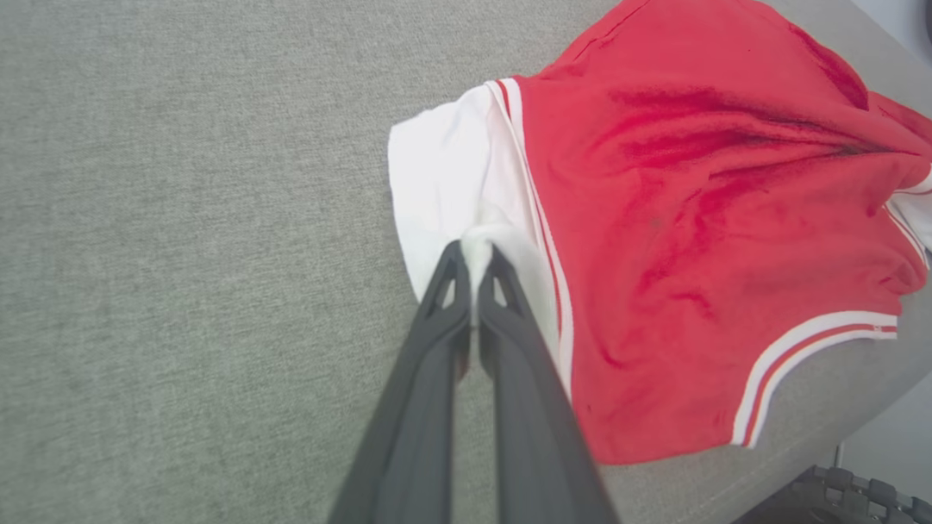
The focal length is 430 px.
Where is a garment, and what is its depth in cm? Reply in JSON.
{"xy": [717, 195], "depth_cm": 23.5}
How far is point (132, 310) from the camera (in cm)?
14.0
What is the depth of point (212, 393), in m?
0.137
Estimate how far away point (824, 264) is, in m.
0.235
